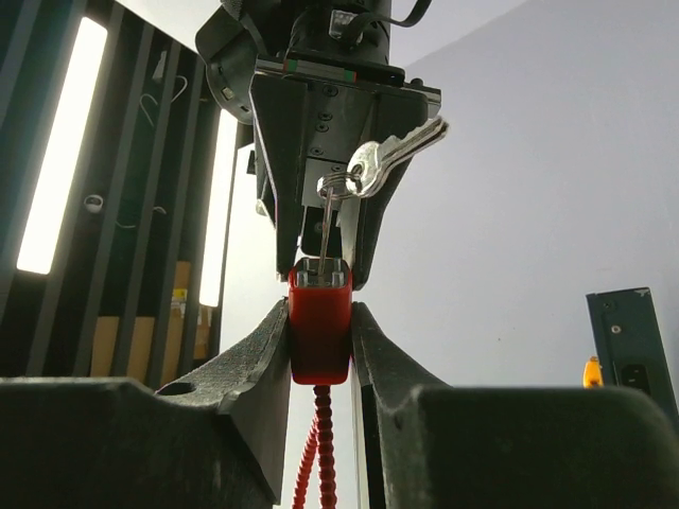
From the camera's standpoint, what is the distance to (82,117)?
1715 mm

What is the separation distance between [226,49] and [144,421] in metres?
0.276

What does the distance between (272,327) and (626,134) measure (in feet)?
2.337

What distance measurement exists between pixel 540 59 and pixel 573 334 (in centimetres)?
48.1

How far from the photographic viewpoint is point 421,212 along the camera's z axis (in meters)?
0.812

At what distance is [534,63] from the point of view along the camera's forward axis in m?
0.737

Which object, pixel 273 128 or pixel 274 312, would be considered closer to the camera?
pixel 274 312

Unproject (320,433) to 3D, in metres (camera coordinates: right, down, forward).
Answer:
(-0.006, 0.051, 0.122)

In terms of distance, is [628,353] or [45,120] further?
[45,120]

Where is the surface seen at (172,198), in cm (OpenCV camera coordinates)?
(-79.3, -28.4, 193.2)

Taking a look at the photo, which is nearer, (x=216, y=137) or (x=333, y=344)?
(x=333, y=344)

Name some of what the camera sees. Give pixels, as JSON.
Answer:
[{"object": "key", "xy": [324, 228]}]

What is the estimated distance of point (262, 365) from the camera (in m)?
0.088

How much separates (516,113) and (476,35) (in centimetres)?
21.3

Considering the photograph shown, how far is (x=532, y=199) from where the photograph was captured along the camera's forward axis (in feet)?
2.253

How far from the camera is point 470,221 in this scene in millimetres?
746

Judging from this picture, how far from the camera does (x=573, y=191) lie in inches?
25.65

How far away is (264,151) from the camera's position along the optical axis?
0.485ft
